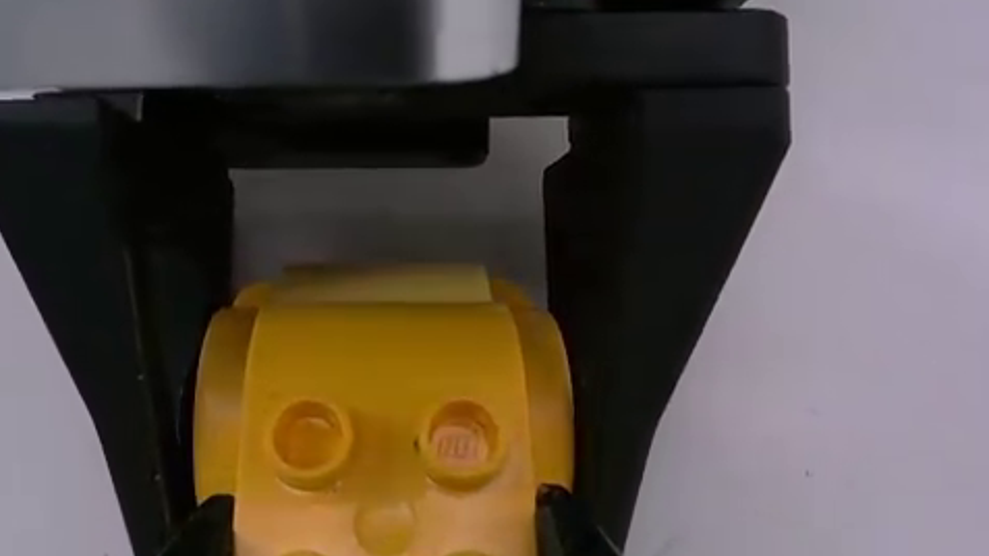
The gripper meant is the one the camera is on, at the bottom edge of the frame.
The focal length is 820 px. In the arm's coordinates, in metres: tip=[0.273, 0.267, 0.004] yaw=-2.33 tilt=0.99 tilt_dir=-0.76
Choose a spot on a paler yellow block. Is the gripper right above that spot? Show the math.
Paler yellow block: at (384, 407)
Spot straight below the gripper: (385, 538)
Error right in the image ≈ 0.000 m
Error up in the image ≈ 0.012 m
Image right, in the arm's axes = (cos(yaw), sin(yaw)) = (cos(-2.33), sin(-2.33)) = (-0.688, -0.725)
Image up, in the arm's axes = (-sin(yaw), cos(yaw)) = (0.725, -0.688)
Move = error right × image right + error up × image up = 0.000 × (-0.688, -0.725) + 0.012 × (0.725, -0.688) = (0.009, -0.008) m
Target = tip + move = (0.273, 0.267) + (0.009, -0.008) = (0.282, 0.259) m
Length of the move = √(0.009² + (-0.008)²) = 0.012 m
Lined up (within 0.02 m)? 0.012 < 0.02, so yes
